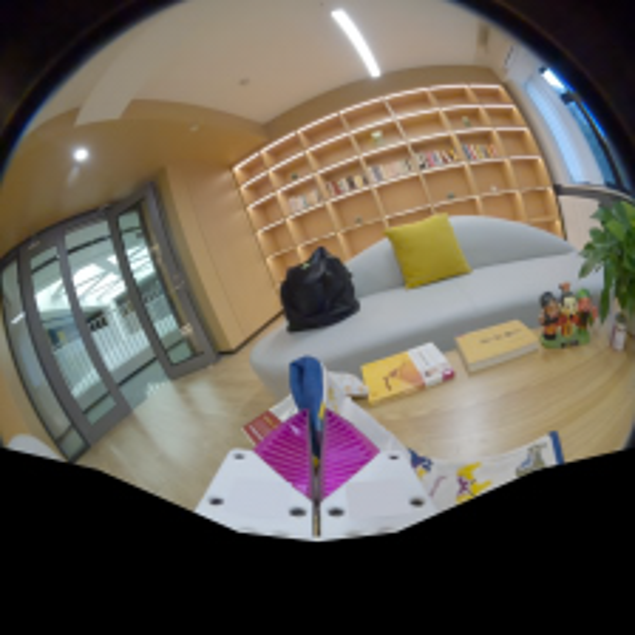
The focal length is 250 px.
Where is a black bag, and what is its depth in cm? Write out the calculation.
Pixel: (318, 293)
Edge pixels: (282, 299), (350, 278)
Size in the image = √((350 − 282)² + (299 − 278)²) = 71 px
Real size ≈ 34.2 cm
Depth = focal length × real size / size in the image = 250 × 34.2 / 71 = 120.4 cm
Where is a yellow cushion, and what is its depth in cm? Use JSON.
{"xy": [429, 250], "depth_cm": 124.2}
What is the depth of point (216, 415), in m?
1.494
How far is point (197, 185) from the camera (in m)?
2.222
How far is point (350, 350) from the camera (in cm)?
92.7
